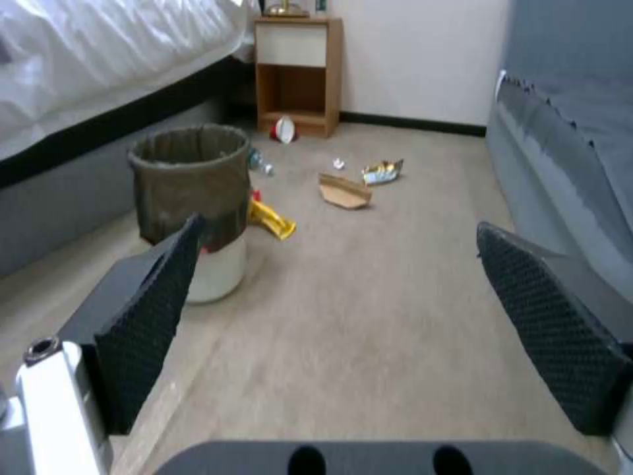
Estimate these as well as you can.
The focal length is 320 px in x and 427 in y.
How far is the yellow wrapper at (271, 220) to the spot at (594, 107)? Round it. Roughly 87 centimeters in a straight line.
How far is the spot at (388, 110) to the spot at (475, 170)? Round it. Roughly 60 centimeters in a straight line.
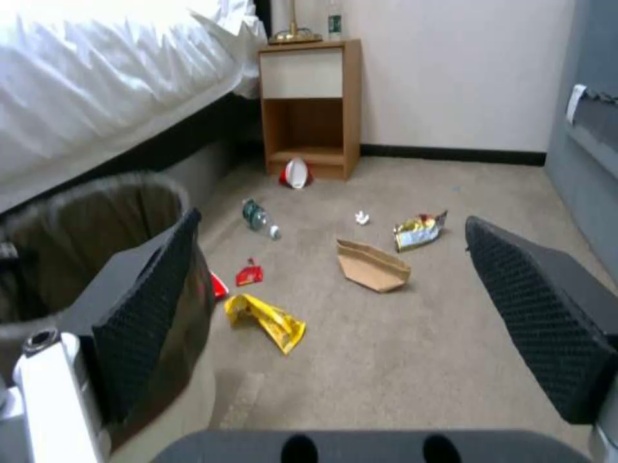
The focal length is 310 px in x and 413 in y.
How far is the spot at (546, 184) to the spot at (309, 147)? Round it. Roughly 98 centimeters in a straight line.
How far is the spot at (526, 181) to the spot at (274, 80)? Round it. Roughly 106 centimeters in a straight line.
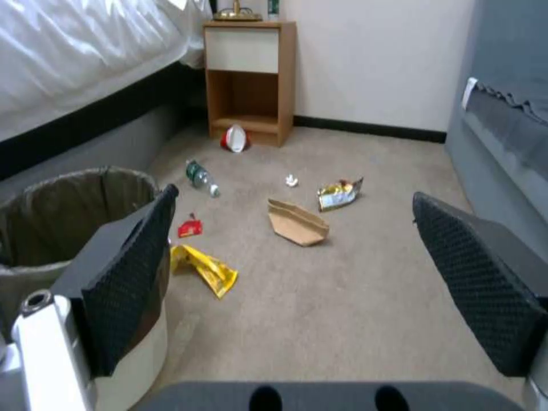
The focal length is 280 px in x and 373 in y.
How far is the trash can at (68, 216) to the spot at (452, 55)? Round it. Roughly 153 centimeters in a straight line.
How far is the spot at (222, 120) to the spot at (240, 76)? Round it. Roughly 23 centimeters in a straight line.
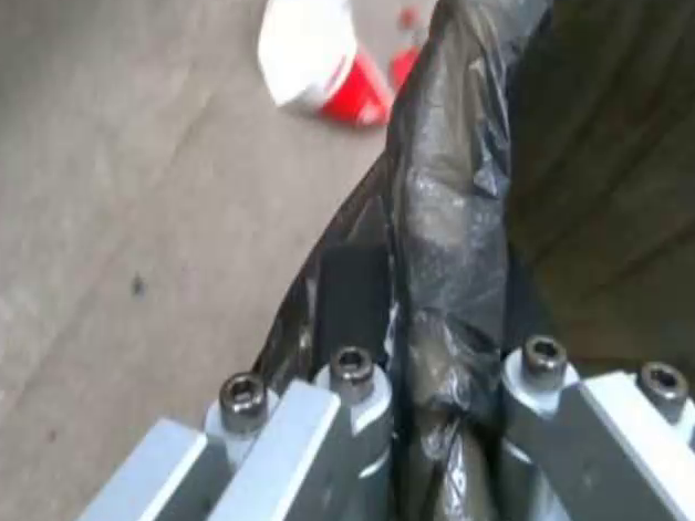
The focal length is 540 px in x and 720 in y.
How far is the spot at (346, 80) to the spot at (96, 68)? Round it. Roughly 21 centimeters in a straight line.
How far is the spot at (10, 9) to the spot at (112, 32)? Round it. Roughly 7 centimeters in a straight line.
